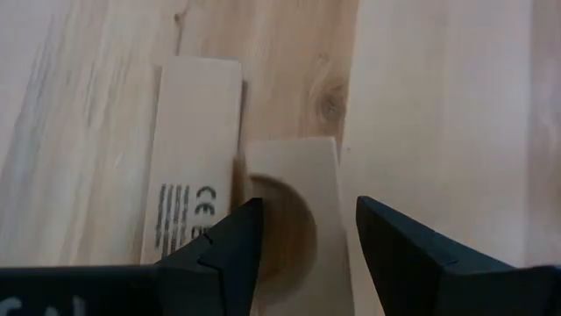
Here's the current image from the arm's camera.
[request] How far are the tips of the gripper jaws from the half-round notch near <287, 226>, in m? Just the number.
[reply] 0.010
